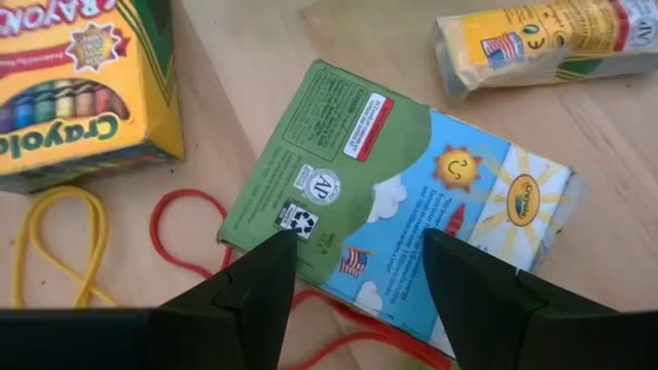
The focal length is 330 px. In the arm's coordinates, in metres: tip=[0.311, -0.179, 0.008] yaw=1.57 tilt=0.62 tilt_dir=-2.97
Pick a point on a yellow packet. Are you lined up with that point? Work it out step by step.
Yellow packet: at (545, 41)
Going straight down, the gripper lands at: (362, 245)
Offset right in the image: about 0.070 m
Offset up in the image: about 0.075 m
Image right, in the arm's axes = (cos(yaw), sin(yaw)) = (cos(1.57), sin(1.57)) = (0.001, 1.000)
Image up, in the arm's axes = (-sin(yaw), cos(yaw)) = (-1.000, 0.001)
Move = offset right * image right + offset up * image up = 0.070 * (0.001, 1.000) + 0.075 * (-1.000, 0.001) = (-0.075, 0.070) m
Goal = tip + move = (0.311, -0.179) + (-0.075, 0.070) = (0.236, -0.109) m
Distance to move = sqrt((-0.075)^2 + 0.070^2) = 0.103 m
Lined up (within 0.02 m)? 0.103 >= 0.02, so no
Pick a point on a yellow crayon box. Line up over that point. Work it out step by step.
Yellow crayon box: at (73, 93)
Going straight down, the gripper lands at: (362, 245)
Offset right in the image: about -0.108 m
Offset up in the image: about 0.058 m
Image right, in the arm's axes = (cos(yaw), sin(yaw)) = (cos(1.57), sin(1.57)) = (0.001, 1.000)
Image up, in the arm's axes = (-sin(yaw), cos(yaw)) = (-1.000, 0.001)
Move = offset right * image right + offset up * image up = -0.108 * (0.001, 1.000) + 0.058 * (-1.000, 0.001) = (-0.058, -0.108) m
Goal = tip + move = (0.311, -0.179) + (-0.058, -0.108) = (0.253, -0.287) m
Distance to move = sqrt((-0.058)^2 + (-0.108)^2) = 0.123 m
Already lined up (within 0.02 m)? 0.123 >= 0.02, so no
